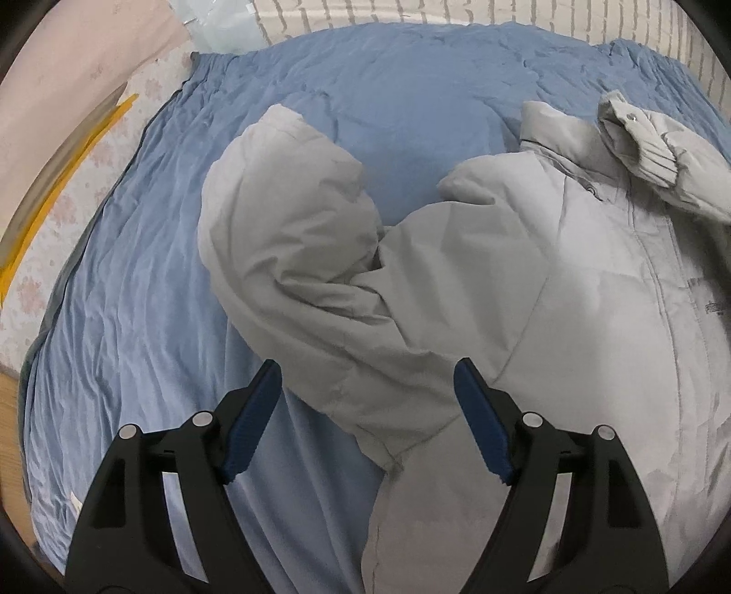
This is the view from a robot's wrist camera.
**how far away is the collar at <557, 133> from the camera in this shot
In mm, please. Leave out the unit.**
215

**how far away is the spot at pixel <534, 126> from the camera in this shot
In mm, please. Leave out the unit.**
236

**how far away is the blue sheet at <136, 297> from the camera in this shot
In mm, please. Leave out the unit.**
294

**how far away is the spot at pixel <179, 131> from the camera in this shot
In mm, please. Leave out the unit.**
485

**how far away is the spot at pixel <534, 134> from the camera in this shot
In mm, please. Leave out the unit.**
239

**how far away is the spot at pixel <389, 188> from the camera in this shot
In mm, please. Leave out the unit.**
283

